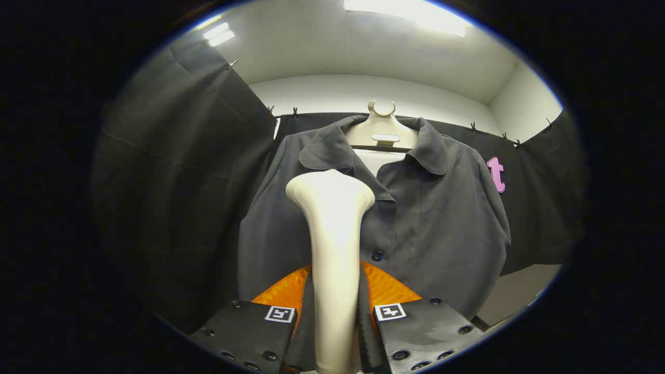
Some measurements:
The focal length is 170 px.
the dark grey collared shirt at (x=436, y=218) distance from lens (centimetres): 21.8
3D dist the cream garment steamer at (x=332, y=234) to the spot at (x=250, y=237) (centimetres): 16.5
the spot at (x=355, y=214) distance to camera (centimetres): 14.3
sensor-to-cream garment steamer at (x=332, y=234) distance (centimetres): 12.5
